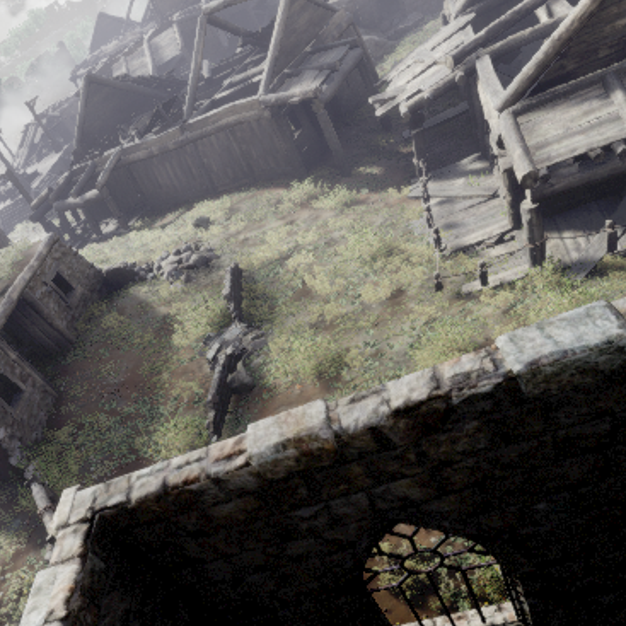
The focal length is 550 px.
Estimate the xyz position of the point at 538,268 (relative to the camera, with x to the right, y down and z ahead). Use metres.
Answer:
(5.47, -0.93, 14.98)

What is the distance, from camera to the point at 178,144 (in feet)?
87.8

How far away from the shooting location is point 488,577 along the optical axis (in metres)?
8.29

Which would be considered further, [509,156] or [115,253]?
[115,253]

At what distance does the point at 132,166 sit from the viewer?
28.8 metres

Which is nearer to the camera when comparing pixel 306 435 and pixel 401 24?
pixel 306 435

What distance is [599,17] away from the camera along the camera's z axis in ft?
48.4

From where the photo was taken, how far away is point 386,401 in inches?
176

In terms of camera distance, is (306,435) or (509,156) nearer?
(306,435)

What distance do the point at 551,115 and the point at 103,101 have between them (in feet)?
89.0

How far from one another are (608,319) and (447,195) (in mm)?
16336

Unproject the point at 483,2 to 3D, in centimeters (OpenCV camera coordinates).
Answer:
(582, -1080, 2286)

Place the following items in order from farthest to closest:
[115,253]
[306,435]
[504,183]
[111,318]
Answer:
[115,253] → [111,318] → [504,183] → [306,435]

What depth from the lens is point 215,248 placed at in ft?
70.3

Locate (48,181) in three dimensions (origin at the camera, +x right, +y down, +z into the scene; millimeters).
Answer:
(-22190, -10795, 45115)

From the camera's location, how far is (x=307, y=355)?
1464 centimetres

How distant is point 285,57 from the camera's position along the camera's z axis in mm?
25347

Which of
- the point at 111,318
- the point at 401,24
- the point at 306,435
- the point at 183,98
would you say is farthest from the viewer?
the point at 401,24

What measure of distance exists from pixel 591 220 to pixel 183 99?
749 inches

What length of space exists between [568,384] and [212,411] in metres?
10.1

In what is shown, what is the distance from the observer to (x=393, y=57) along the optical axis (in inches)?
1486

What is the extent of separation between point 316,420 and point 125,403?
38.2ft

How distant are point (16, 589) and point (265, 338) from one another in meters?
9.23
